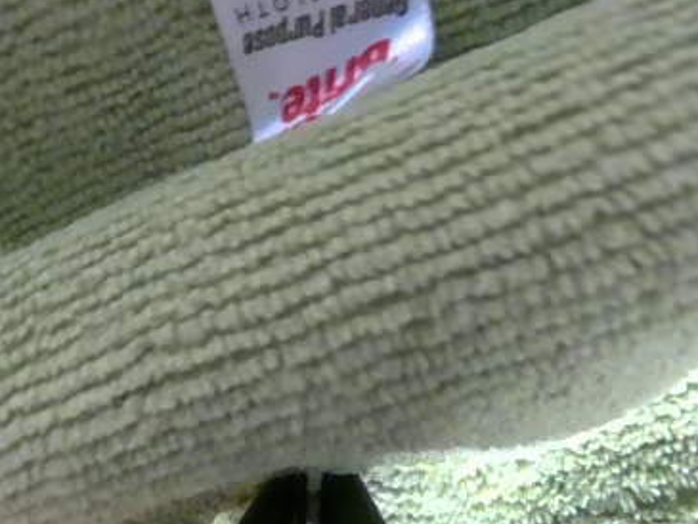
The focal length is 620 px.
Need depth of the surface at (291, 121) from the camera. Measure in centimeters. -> The camera is 6.5 centimeters from the surface at (291, 121).
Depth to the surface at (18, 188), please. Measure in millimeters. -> It's roughly 63 millimeters from the lens.
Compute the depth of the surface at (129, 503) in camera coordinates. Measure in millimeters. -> Roughly 59 millimeters.
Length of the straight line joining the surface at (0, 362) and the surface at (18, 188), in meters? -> I'd say 0.018 meters.
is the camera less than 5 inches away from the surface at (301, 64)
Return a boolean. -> true
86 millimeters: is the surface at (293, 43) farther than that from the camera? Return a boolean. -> false
